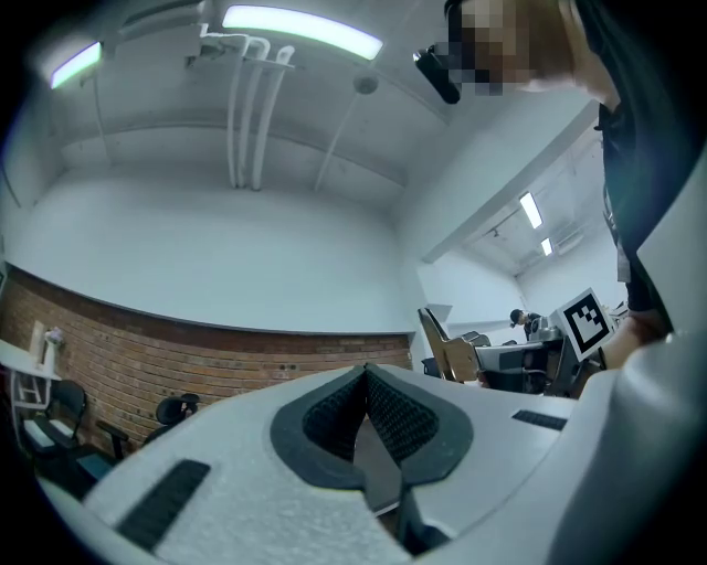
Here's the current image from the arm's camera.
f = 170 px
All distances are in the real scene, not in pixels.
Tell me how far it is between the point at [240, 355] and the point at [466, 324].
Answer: About 2.36 metres, straight-line.
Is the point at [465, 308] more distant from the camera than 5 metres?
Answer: nope
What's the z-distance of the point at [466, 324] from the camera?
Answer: Around 1.88 metres.
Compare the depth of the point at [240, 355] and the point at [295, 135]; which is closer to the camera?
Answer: Closer: the point at [240, 355]
